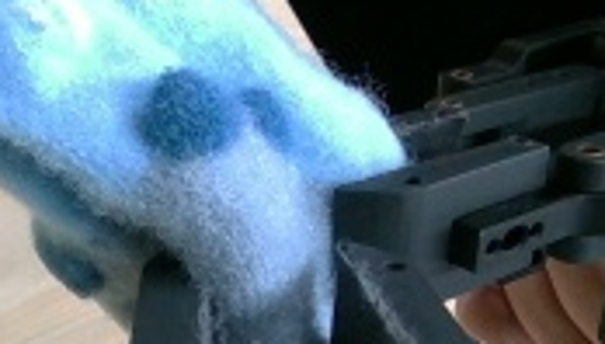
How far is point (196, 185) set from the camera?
8.6 centimetres

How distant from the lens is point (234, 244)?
0.282ft

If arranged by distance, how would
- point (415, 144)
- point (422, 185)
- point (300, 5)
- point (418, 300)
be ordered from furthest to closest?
point (300, 5) → point (415, 144) → point (422, 185) → point (418, 300)

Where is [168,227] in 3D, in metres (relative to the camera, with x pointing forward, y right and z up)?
(0.086, -0.016, -0.006)

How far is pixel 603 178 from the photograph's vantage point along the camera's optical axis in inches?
5.47

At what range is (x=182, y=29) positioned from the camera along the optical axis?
98mm

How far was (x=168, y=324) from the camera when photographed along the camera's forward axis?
0.246 ft

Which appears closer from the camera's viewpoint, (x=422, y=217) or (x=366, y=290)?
(x=366, y=290)

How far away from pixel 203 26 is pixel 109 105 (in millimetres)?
18

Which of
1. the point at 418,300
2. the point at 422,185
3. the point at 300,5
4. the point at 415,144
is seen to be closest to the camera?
the point at 418,300

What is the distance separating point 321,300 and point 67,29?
0.045 meters

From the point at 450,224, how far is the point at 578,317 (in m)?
0.078

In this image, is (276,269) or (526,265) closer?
(276,269)

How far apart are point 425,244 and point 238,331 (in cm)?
5.0

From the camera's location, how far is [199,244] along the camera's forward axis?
8.5 centimetres

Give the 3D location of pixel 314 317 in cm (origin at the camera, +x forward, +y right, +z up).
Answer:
(9.3, 0.1, -1.8)

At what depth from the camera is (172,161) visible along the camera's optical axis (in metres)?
0.086

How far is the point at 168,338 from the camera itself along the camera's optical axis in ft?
0.235

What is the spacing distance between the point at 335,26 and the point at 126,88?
0.617 meters

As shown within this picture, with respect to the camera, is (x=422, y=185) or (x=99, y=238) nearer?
(x=99, y=238)

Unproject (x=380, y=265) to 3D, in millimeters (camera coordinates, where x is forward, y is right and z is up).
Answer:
(94, 9, -12)

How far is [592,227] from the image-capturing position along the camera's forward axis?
14.1 cm

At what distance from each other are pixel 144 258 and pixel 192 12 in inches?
1.26
